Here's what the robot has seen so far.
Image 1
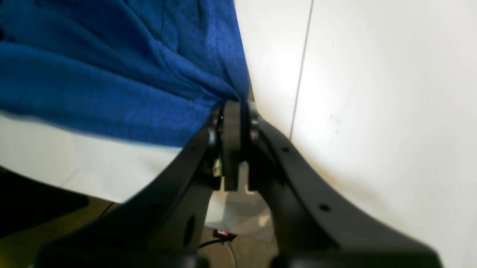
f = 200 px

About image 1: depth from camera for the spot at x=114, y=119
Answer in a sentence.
The estimated depth of the spot at x=114, y=119 from the camera is 0.188 m.

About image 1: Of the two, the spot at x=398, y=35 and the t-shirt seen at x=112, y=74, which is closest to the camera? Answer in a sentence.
Of the spot at x=398, y=35 and the t-shirt seen at x=112, y=74, the lower depth value goes to the spot at x=398, y=35.

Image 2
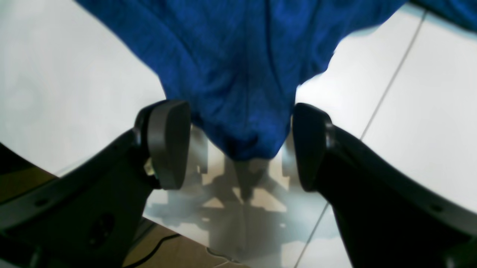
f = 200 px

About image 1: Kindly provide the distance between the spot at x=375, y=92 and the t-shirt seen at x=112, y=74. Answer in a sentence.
The t-shirt seen at x=112, y=74 lies at a distance from the spot at x=375, y=92 of about 0.220 m.

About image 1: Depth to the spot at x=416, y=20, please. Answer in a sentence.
The range from the camera to the spot at x=416, y=20 is 0.150 m.

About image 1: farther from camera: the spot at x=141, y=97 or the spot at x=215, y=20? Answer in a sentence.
Of the spot at x=141, y=97 and the spot at x=215, y=20, the more distant from the viewpoint is the spot at x=141, y=97.

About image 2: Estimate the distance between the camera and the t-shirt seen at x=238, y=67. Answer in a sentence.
The distance between the camera and the t-shirt seen at x=238, y=67 comes out to 0.137 m.

